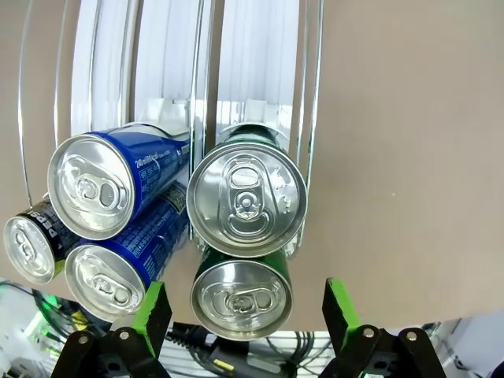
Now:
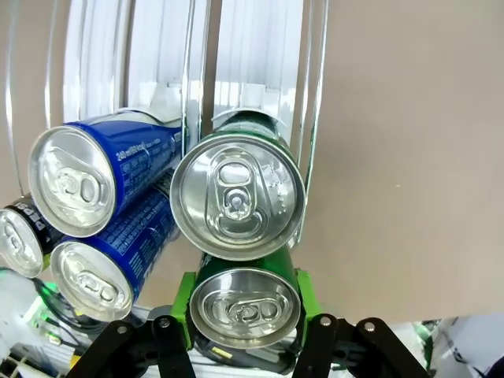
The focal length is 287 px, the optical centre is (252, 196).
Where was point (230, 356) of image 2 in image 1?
[232, 368]
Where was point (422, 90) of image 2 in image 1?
[412, 102]
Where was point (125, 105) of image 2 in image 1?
[132, 120]
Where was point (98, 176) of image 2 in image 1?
[117, 181]
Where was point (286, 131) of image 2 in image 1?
[285, 143]
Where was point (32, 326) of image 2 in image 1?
[33, 341]
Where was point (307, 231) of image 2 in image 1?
[307, 237]
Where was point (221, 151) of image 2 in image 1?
[233, 157]
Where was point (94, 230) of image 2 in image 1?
[112, 233]
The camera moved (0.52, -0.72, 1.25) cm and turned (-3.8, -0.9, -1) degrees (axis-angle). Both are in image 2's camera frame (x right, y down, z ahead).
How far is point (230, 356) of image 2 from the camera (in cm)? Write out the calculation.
Same point in image 1: (232, 368)
Lens distortion: too large to triangulate
Depth by eye ≈ 47.3 cm
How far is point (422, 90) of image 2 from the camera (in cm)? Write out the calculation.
Same point in image 1: (412, 102)
Lens distortion: too large to triangulate
Depth by eye ≈ 21.6 cm
